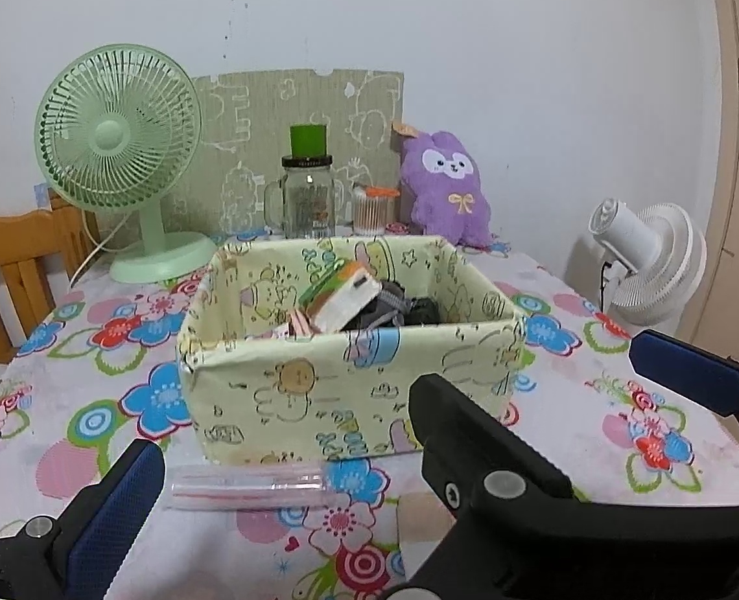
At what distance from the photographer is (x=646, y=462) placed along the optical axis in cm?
23.4

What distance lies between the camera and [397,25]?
0.579m

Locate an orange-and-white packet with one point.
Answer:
(342, 298)

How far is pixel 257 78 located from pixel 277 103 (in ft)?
0.190

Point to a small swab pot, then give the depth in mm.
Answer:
(375, 207), 628 mm

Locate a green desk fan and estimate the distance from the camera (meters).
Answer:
(122, 136), 0.359 meters

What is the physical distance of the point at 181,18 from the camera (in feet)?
1.576

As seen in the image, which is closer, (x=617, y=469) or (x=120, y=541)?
(x=120, y=541)

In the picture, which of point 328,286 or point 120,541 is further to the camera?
point 328,286

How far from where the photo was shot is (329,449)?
0.755ft

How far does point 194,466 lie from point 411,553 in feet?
0.483

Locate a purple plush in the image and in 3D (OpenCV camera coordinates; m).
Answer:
[446, 188], at (0.123, -0.176, 0.605)

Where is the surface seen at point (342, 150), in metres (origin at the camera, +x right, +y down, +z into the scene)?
(-0.042, -0.262, 0.661)

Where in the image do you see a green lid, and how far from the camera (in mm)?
(308, 141), 517 mm

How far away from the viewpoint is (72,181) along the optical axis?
368 millimetres

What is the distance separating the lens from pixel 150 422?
260mm

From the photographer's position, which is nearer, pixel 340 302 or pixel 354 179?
pixel 340 302

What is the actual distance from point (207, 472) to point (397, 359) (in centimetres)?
12.2

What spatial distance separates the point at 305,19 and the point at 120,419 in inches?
25.14

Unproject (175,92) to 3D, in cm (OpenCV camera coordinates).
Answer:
(-21.4, -24.5, 37.7)

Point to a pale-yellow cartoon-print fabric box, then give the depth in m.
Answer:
[355,395], 0.213 m

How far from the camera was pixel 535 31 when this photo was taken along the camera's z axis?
62.8 cm

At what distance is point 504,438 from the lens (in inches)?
2.85
